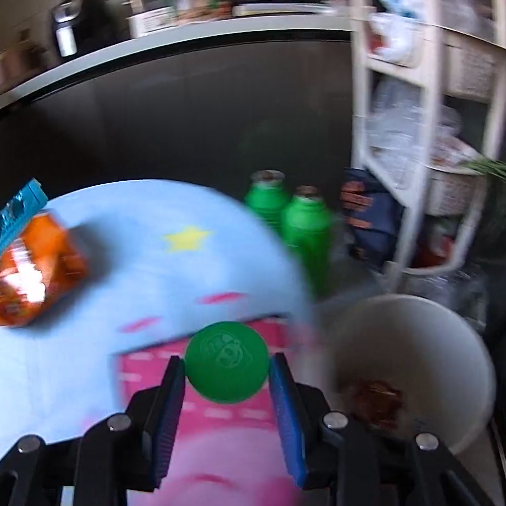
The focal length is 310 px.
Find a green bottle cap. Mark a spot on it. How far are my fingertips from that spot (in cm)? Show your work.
Where the fingertips would meet: at (230, 370), depth ≈ 12.9 cm
Green bottle cap: at (226, 355), depth ≈ 11.9 cm
Forward = object depth - fingertip depth = 11.9 - 12.9 = -1.0 cm
Right of the fingertips ≈ -0.2 cm
Down from the fingertips ≈ -0.9 cm
Distance = sqrt(forward^2 + right^2 + down^2) = sqrt((-1.0)^2 + (-0.2)^2 + (-0.9)^2) = 1.4 cm
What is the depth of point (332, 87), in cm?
82.2
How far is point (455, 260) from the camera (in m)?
0.685
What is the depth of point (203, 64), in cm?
77.2
